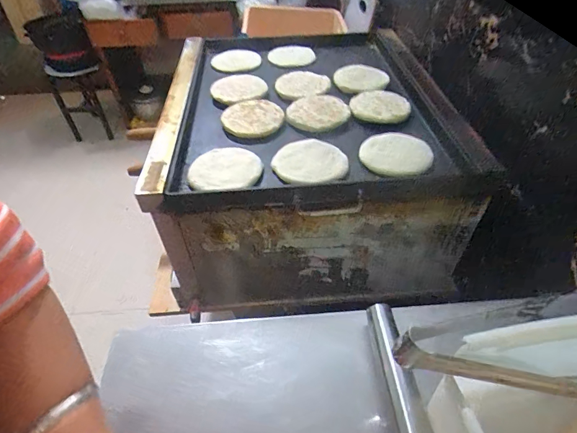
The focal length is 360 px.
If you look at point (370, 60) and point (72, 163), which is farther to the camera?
point (72, 163)

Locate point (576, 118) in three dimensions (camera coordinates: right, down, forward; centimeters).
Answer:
(39.5, -13.5, 49.7)

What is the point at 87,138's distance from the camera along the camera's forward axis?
198.1cm

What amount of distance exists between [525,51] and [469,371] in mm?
577

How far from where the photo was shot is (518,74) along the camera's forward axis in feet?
2.162

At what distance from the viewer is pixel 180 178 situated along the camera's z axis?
24.22 inches

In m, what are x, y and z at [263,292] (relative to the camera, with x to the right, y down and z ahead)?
(-0.052, 0.158, 0.753)

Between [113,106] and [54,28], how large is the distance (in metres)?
0.435

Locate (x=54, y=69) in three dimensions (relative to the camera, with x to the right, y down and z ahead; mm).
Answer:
(-1125, -710, 1741)

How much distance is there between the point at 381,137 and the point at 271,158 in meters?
0.217

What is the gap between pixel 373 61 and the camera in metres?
0.845

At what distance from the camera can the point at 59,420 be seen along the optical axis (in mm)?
234

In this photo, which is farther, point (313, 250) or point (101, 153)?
point (101, 153)

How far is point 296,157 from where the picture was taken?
0.658 m

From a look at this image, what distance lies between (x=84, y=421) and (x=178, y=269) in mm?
458

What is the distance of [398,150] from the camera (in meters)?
0.655

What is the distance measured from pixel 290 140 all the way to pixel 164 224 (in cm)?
28.4

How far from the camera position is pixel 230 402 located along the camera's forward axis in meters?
0.394

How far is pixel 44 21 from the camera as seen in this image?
5.608 ft

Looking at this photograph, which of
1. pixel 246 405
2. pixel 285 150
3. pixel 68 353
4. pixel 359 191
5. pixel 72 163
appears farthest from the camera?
pixel 72 163

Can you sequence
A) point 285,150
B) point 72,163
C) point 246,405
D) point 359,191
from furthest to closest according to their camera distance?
1. point 72,163
2. point 285,150
3. point 359,191
4. point 246,405

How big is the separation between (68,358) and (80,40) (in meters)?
1.948

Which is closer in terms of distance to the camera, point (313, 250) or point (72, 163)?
point (313, 250)
